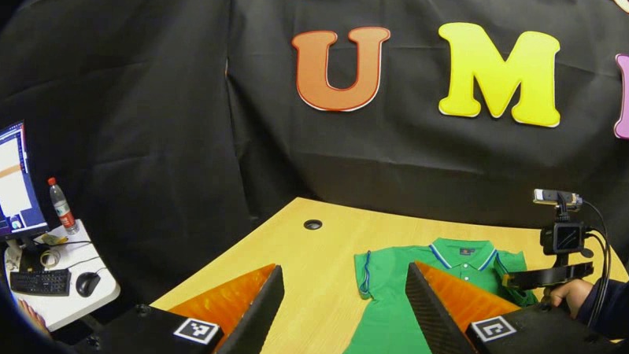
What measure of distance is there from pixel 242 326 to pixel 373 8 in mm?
828

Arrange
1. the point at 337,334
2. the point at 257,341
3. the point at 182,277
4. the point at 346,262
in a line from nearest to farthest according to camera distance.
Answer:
the point at 257,341, the point at 337,334, the point at 346,262, the point at 182,277

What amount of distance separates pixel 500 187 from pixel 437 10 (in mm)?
595

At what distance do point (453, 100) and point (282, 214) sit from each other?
0.607m

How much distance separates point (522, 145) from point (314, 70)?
65.6 cm

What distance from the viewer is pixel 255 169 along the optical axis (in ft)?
2.977

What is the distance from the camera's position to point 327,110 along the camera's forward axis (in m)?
0.731

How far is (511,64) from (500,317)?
0.695 m

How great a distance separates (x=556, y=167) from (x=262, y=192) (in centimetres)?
97.5

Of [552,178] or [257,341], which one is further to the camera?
[552,178]

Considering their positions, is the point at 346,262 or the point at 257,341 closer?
the point at 257,341

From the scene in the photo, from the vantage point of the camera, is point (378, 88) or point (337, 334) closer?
point (337, 334)

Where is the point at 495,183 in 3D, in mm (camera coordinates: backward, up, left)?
(-550, -26, -482)

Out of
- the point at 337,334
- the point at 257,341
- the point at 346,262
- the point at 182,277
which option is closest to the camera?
the point at 257,341

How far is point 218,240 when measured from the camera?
882 millimetres

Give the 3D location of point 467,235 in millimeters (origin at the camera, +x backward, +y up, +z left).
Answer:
(-573, -187, -405)

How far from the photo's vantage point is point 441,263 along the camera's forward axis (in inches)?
19.16

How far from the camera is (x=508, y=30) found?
407 mm

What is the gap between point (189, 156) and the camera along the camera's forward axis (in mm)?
748

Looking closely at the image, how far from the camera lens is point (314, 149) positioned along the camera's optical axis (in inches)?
30.81

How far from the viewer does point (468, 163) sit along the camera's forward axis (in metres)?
0.574

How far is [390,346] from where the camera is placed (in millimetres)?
301

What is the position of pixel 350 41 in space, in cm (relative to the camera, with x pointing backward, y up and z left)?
(-64.0, 45.6, -9.4)
